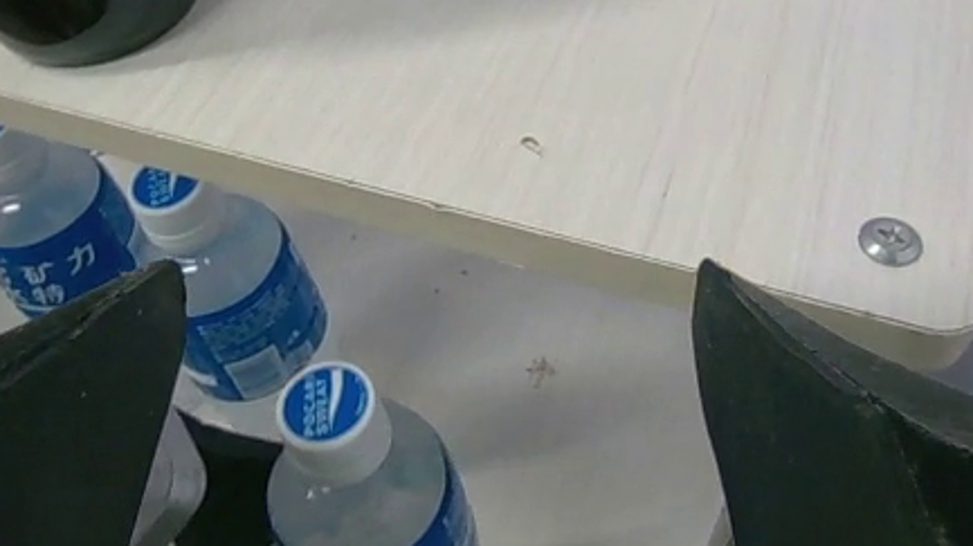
To drop the white cap at <335, 428> out of the shot soonest, which way should the camera pan, left or right?
[a] left [b] right
Answer:
b
If you crop this photo a little at a time from the bottom edge, which of the white cap at <335, 428> or the bottle at <369, 517> gets cut off first?
[a] the white cap [b] the bottle
Answer:
b
